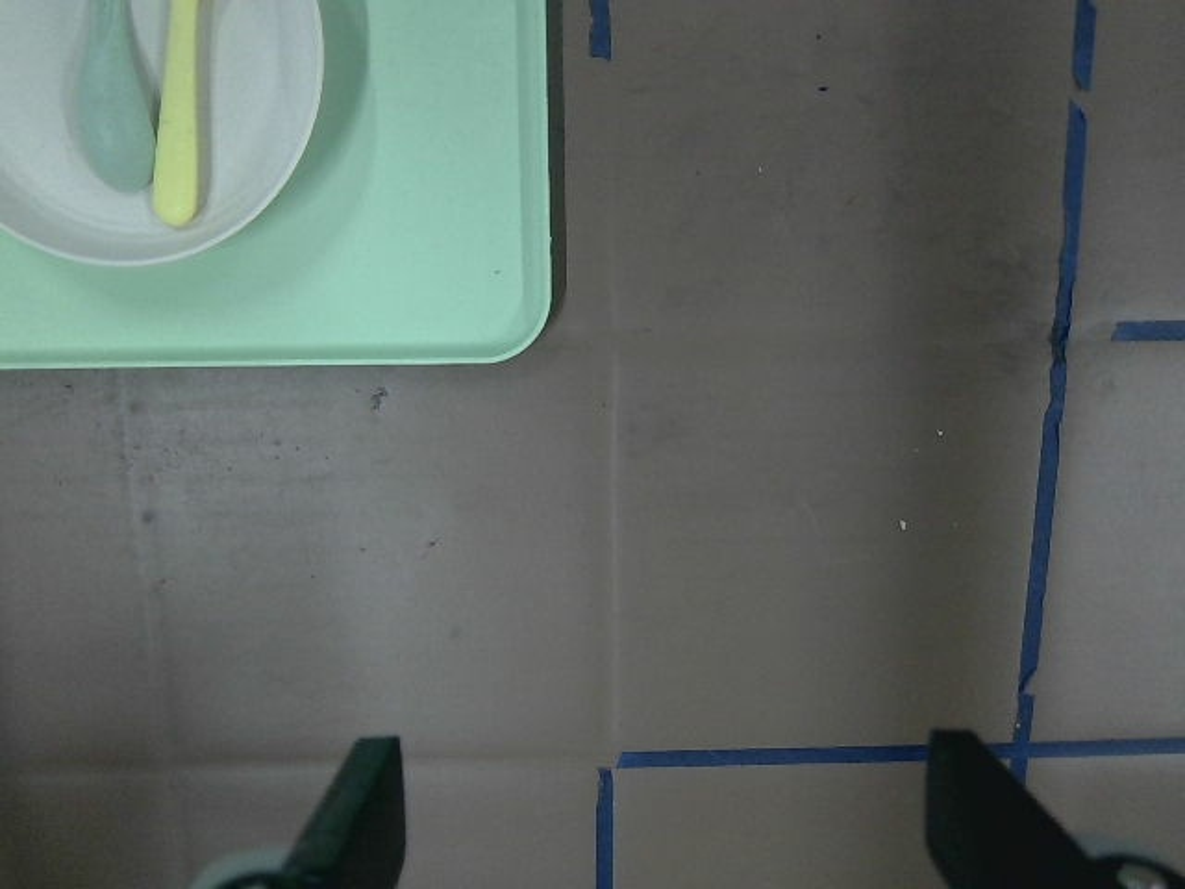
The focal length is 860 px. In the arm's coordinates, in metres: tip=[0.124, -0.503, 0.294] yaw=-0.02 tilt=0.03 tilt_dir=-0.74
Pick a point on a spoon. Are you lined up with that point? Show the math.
Spoon: at (113, 97)
Spot straight below the gripper: (609, 487)
Error right in the image ≈ -0.231 m
Error up in the image ≈ 0.196 m
Image right, in the arm's axes = (cos(yaw), sin(yaw)) = (cos(-0.02), sin(-0.02)) = (1.000, -0.020)
Image up, in the arm's axes = (-sin(yaw), cos(yaw)) = (0.020, 1.000)
Move = error right · image right + error up · image up = -0.231 · (1.000, -0.020) + 0.196 · (0.020, 1.000) = (-0.227, 0.201) m
New position = tip + move = (0.124, -0.503) + (-0.227, 0.201) = (-0.103, -0.302) m
Distance to move = √((-0.227)² + 0.201²) = 0.303 m
Lined up (within 0.02 m)? 0.303 ≥ 0.02, so no
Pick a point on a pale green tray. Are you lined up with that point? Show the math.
Pale green tray: at (400, 250)
Spot straight below the gripper: (609, 487)
Error right in the image ≈ -0.100 m
Error up in the image ≈ 0.123 m
Image right, in the arm's axes = (cos(yaw), sin(yaw)) = (cos(-0.02), sin(-0.02)) = (1.000, -0.020)
Image up, in the arm's axes = (-sin(yaw), cos(yaw)) = (0.020, 1.000)
Move = error right · image right + error up · image up = -0.100 · (1.000, -0.020) + 0.123 · (0.020, 1.000) = (-0.098, 0.125) m
New position = tip + move = (0.124, -0.503) + (-0.098, 0.125) = (0.026, -0.378) m
Distance to move = √((-0.098)² + 0.125²) = 0.159 m
Lined up (within 0.02 m)? 0.159 ≥ 0.02, so no
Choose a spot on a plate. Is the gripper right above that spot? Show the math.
Plate: at (261, 45)
Spot straight below the gripper: (609, 487)
Error right in the image ≈ -0.159 m
Error up in the image ≈ 0.218 m
Image right, in the arm's axes = (cos(yaw), sin(yaw)) = (cos(-0.02), sin(-0.02)) = (1.000, -0.020)
Image up, in the arm's axes = (-sin(yaw), cos(yaw)) = (0.020, 1.000)
Move = error right · image right + error up · image up = -0.159 · (1.000, -0.020) + 0.218 · (0.020, 1.000) = (-0.155, 0.221) m
New position = tip + move = (0.124, -0.503) + (-0.155, 0.221) = (-0.031, -0.282) m
Distance to move = √((-0.155)² + 0.221²) = 0.270 m
Lined up (within 0.02 m)? 0.270 ≥ 0.02, so no
